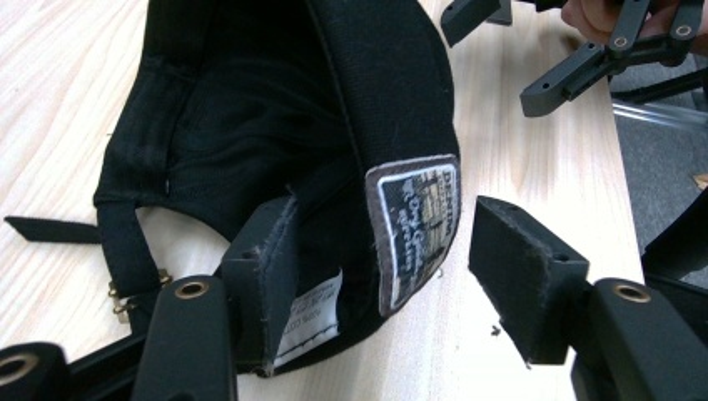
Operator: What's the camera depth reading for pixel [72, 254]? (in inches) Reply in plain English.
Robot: It's 7.0 in away.
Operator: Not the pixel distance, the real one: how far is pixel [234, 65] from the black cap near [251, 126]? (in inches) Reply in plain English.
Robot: Looks like 1.8 in.
